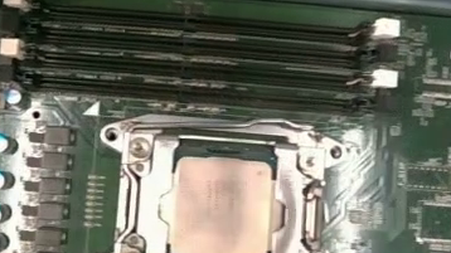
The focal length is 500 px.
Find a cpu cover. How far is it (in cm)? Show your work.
Pixel: (141, 176)
Opposite edges: (119, 201), (323, 220)
Size in pixels = sqrt((323 - 119)^2 + (220 - 201)^2) = 205 px
True size ≈ 8.3 cm
Distance = focal length * true size / size in pixels = 500 * 8.3 / 205 = 20.2 cm
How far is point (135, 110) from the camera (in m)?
0.21
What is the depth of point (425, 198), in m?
0.21
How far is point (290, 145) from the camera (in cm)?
20.4
